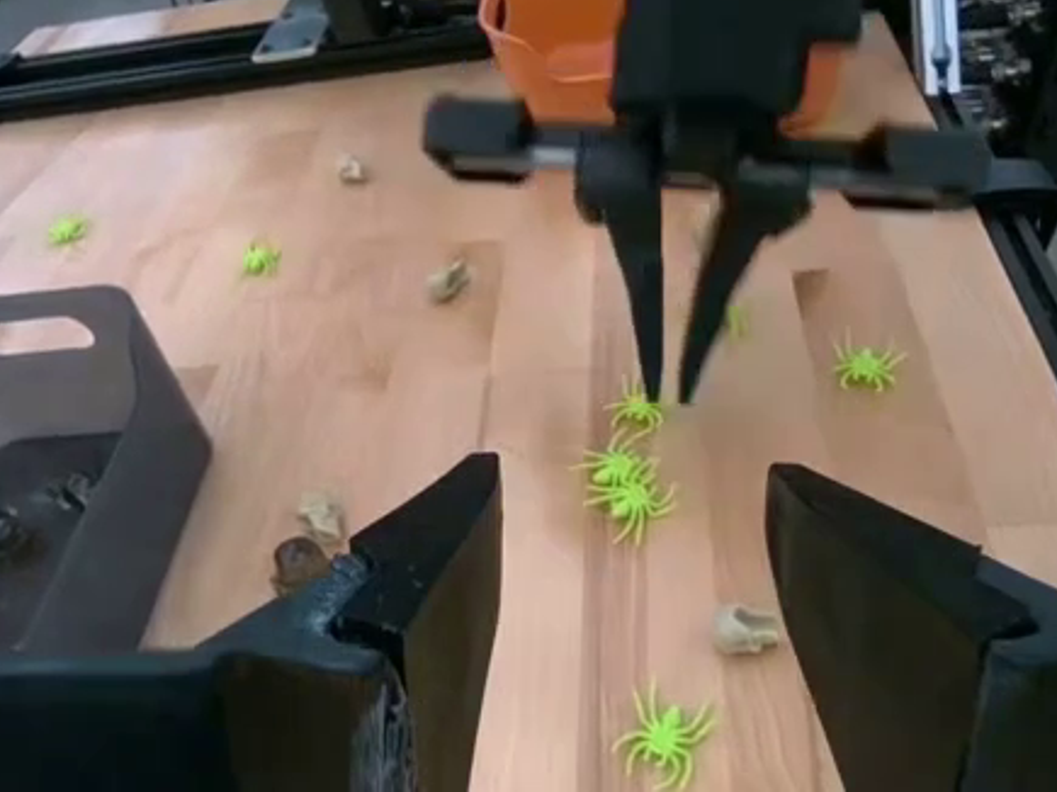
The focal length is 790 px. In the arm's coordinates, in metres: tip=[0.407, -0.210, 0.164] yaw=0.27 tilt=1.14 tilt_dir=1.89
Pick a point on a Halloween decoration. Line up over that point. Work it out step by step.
Halloween decoration: at (863, 365)
Where the gripper would land: below the picture
Gap right in the picture ≈ 0.103 m
Gap up in the picture ≈ 0.165 m
Picture right, in the arm's axes = (cos(yaw), sin(yaw)) = (cos(0.27), sin(0.27)) = (0.964, 0.267)
Picture up, in the arm's axes = (-sin(yaw), cos(yaw)) = (-0.267, 0.964)
Move = gap right × picture right + gap up × picture up = 0.103 × (0.964, 0.267) + 0.165 × (-0.267, 0.964) = (0.055, 0.187) m
New position = tip + move = (0.407, -0.210) + (0.055, 0.187) = (0.462, -0.023) m
Distance to move = √(0.055² + 0.187²) = 0.195 m
Lined up already (within 0.02 m)? 0.195 ≥ 0.02, so no
